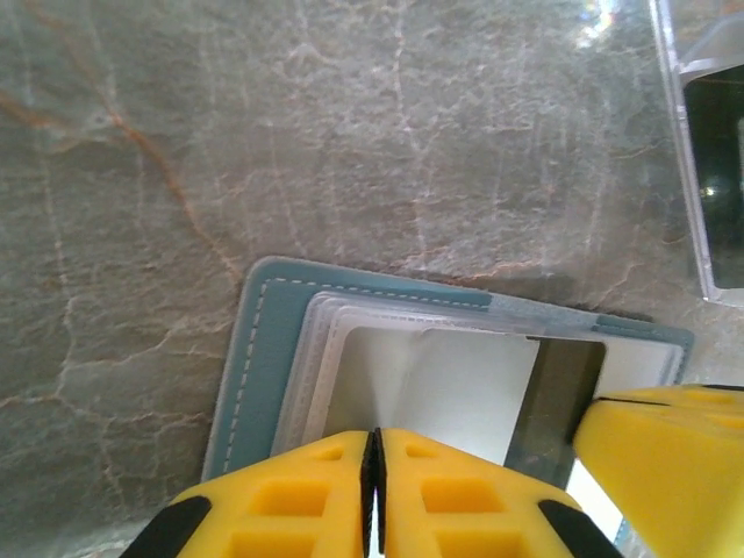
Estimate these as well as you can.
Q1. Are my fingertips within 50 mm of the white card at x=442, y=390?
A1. yes

